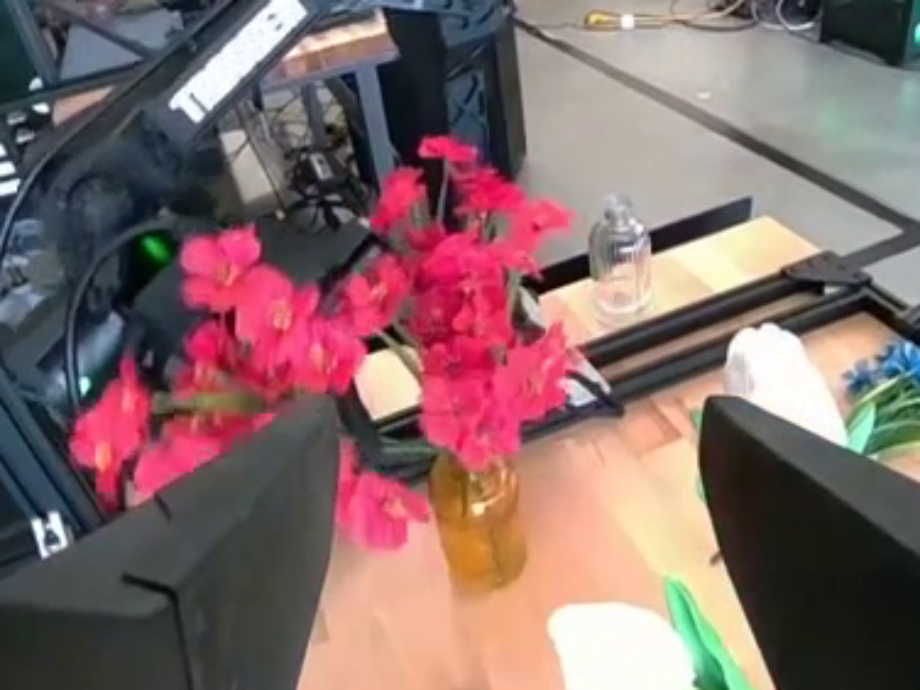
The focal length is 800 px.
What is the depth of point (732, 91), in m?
3.297
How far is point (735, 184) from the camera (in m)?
2.693
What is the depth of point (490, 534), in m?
0.569
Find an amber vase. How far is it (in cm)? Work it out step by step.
Pixel: (478, 524)
Edges: (437, 525), (517, 515)
Apparent size = sqrt((517 - 437)^2 + (525 - 515)^2) = 81 px
True size: about 5.9 cm
Distance = focal length * true size / apparent size = 800 * 5.9 / 81 = 58.3 cm
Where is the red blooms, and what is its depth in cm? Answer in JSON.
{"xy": [448, 343], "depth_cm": 41.9}
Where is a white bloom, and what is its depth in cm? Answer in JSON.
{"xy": [630, 661], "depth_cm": 21.9}
